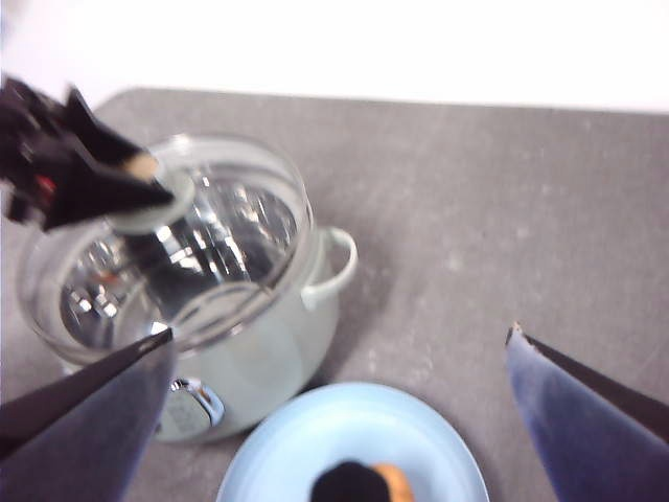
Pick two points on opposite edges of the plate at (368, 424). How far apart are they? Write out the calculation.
Real size ≈ 17.3 cm
Edge pixels: (245, 442), (463, 442)
Size in pixels = 463 − 245 = 218 px
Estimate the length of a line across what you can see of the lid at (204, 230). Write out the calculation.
Real size ≈ 23.6 cm
Edge pixels: (51, 346), (291, 166)
Size in pixels = √((291 − 51)² + (346 − 166)²) = 300 px
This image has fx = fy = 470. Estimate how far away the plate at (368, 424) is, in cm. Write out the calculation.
Distance = focal length × real size / size in pixels = 470 × 17.3 / 218 = 37.3 cm
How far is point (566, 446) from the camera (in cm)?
9.8
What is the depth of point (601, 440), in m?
0.087
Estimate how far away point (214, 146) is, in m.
0.457
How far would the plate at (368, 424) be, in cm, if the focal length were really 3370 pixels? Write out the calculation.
Distance = focal length × real size / size in pixels = 3370 × 17.3 / 218 = 267.4 cm
